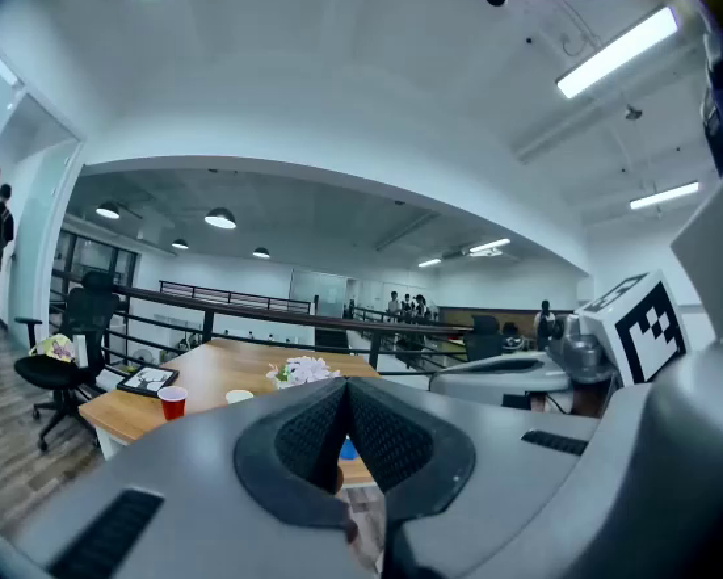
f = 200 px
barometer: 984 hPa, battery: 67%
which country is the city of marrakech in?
marrakech is in morocco.

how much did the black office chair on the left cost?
can't tell from the photo

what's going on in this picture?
a gripper is in front of a wooden table with cups, flowers and a framed picture on it, in an open office with railings and a few people in the background.

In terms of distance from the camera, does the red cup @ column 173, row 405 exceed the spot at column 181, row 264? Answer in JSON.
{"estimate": false}

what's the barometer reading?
984 hPa

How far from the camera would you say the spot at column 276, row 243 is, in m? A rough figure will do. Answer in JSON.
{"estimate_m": 5.6}

